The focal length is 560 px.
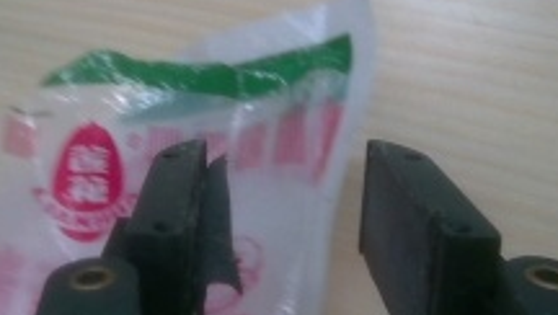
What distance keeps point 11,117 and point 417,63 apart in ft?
0.48

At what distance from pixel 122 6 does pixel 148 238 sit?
0.21 metres

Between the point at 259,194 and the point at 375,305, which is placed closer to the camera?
the point at 259,194

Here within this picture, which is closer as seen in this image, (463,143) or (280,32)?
(280,32)

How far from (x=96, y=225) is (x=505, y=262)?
0.10 m

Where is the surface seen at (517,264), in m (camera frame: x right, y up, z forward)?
(0.030, -0.013, 0.073)

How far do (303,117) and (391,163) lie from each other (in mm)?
56

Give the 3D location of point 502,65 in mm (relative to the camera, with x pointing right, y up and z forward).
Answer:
(82, 34, 213)

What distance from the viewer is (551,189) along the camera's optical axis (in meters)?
0.18

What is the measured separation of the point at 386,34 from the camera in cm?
22.7

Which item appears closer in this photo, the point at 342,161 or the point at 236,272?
the point at 236,272

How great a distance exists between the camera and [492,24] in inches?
8.90

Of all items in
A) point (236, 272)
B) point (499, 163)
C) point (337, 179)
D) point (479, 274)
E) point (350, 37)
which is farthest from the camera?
point (499, 163)

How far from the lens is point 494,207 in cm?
17.8

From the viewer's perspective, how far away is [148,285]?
0.07 m

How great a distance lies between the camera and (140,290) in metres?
0.07

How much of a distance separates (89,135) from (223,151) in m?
0.04

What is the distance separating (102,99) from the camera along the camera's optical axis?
147mm

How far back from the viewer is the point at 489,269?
74 mm

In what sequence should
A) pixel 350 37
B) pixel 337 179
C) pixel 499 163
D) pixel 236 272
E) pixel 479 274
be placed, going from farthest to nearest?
pixel 499 163
pixel 350 37
pixel 337 179
pixel 236 272
pixel 479 274

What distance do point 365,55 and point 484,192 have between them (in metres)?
0.06

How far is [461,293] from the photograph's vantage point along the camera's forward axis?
0.07 meters

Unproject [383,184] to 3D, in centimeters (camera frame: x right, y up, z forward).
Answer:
(1.7, -0.5, 9.6)
